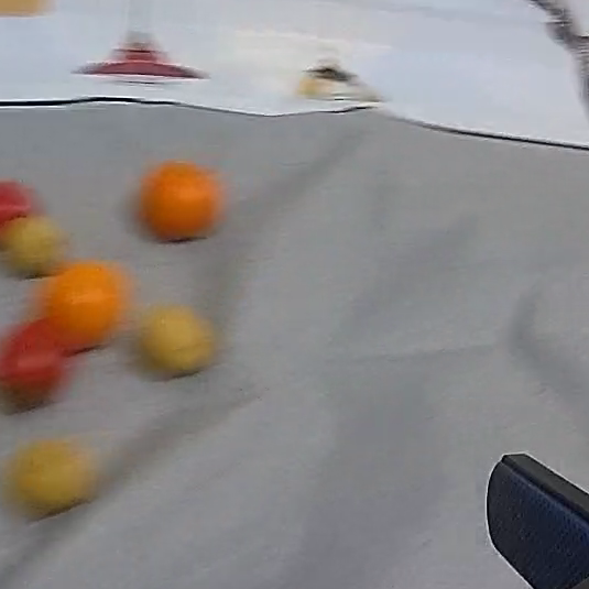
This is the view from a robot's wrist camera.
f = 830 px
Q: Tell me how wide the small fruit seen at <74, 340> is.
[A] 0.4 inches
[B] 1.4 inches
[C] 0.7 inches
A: B
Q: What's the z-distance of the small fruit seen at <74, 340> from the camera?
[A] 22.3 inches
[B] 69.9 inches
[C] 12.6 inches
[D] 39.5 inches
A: C
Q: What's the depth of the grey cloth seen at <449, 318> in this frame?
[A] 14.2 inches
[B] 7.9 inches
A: A
